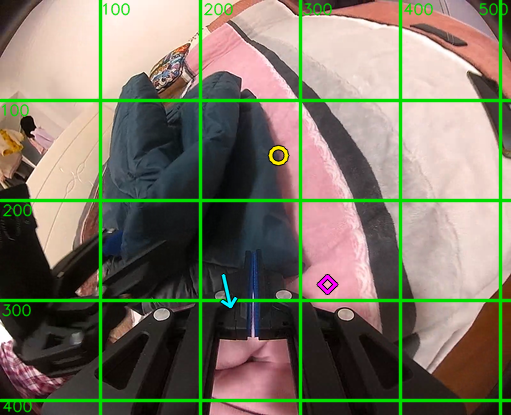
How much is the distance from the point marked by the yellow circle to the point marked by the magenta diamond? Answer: Roughly 150 mm
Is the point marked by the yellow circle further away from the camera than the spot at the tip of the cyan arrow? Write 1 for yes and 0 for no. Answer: 1
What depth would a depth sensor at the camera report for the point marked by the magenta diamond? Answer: Roughly 138 mm
